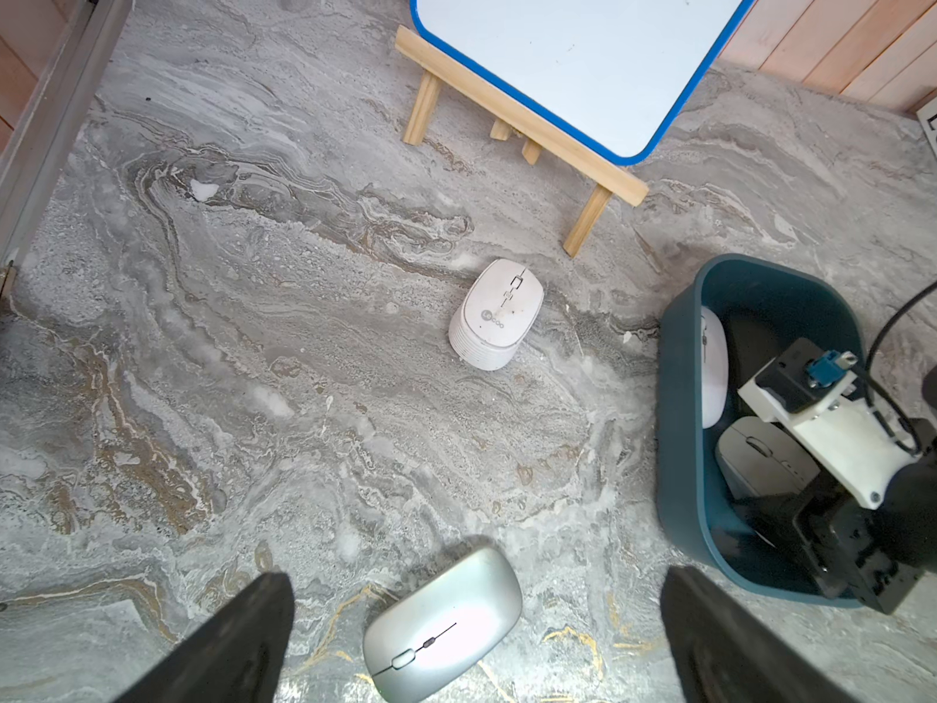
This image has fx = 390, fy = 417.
Input: If the image were cropped to keep only x >= width / 2, would the part of the dark teal storage box seen at (679,425) be cut out?
Output: no
Input: Suppose the robot wants the dark teal storage box seen at (679,425) dead centre in its view. Should it rotate the camera right or left?
Output: right
